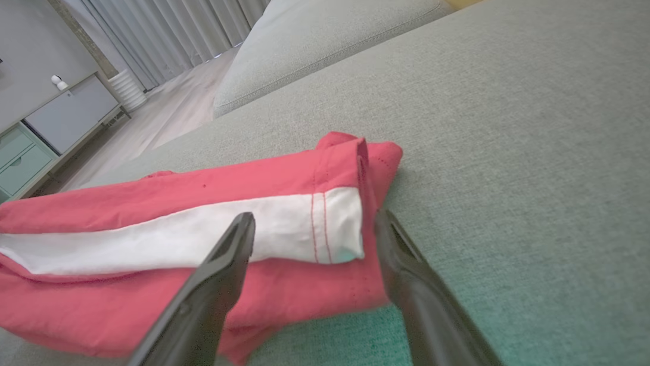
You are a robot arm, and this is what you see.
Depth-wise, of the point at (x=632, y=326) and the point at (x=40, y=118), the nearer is the point at (x=632, y=326).
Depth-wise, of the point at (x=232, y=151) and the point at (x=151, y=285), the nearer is the point at (x=151, y=285).
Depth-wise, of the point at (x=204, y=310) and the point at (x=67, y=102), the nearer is the point at (x=204, y=310).
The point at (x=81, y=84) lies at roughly 243 cm from the camera.
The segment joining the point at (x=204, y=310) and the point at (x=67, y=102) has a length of 306 cm.
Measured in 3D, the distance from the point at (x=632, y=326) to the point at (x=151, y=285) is 20 cm.
